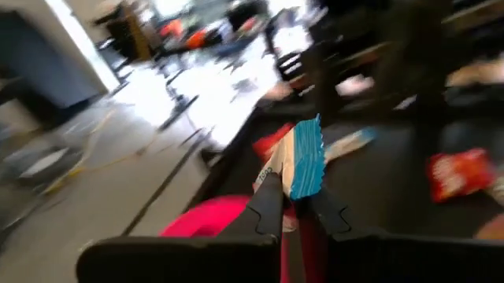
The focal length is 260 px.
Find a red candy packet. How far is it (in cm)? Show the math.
Position in the image: (461, 171)
Endpoints: (455, 154), (466, 194)
Size in pixels = sqrt((466 - 455)^2 + (194 - 154)^2) = 41 px
True size: about 5.4 cm
Distance = focal length * true size / size in pixels = 260 * 5.4 / 41 = 34.2 cm
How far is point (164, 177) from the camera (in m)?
2.09
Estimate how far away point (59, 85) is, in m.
3.88
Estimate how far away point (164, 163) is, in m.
2.27
